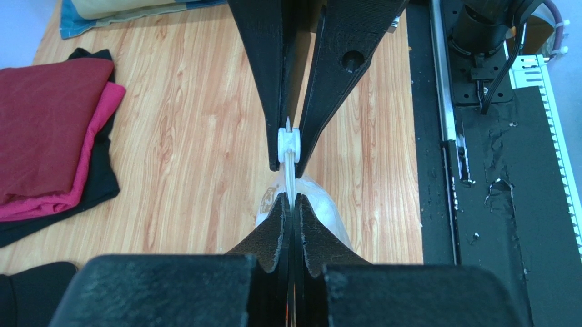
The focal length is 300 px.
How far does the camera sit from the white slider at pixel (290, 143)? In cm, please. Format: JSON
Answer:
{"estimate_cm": 13.4}
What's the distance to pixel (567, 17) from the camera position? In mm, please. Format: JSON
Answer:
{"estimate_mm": 399}
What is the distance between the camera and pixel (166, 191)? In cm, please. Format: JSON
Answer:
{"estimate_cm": 43.0}
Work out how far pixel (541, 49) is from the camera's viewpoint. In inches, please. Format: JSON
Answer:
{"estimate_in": 15.4}
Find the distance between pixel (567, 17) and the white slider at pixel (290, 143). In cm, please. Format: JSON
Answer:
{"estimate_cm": 49.6}
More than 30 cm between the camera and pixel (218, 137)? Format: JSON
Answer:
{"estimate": true}
